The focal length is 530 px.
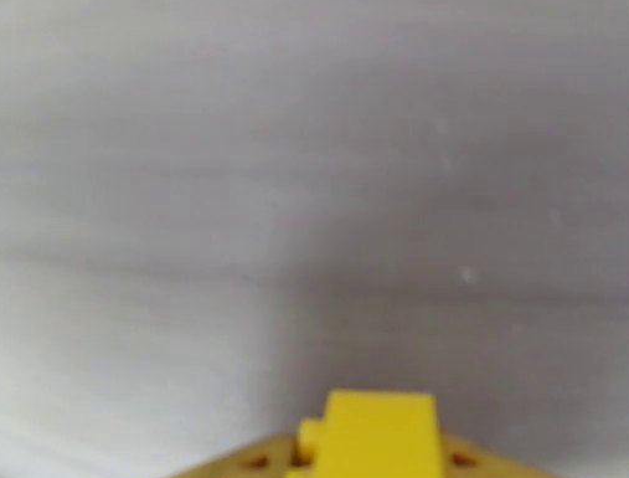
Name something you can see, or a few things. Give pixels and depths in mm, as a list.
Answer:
- small yellow brick (372, 458): 70 mm

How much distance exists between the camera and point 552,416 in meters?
0.101

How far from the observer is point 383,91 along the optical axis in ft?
0.316

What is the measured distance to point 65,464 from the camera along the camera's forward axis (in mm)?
129

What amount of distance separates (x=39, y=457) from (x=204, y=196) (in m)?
0.103

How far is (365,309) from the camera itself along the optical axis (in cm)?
10.4

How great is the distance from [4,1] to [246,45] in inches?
3.00

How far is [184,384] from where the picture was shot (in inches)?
4.53

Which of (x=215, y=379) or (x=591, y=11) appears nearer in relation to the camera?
(x=591, y=11)

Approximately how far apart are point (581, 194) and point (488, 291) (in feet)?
0.089

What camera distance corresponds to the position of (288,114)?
10.0 cm

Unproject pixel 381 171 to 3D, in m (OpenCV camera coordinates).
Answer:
(0.013, -0.013, 0.099)

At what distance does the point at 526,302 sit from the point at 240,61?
76 mm

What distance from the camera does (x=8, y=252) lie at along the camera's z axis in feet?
0.393

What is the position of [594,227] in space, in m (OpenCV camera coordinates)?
(0.056, -0.001, 0.093)

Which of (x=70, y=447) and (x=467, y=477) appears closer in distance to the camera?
(x=467, y=477)

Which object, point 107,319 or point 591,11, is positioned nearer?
point 591,11

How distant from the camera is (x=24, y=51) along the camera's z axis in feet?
0.360
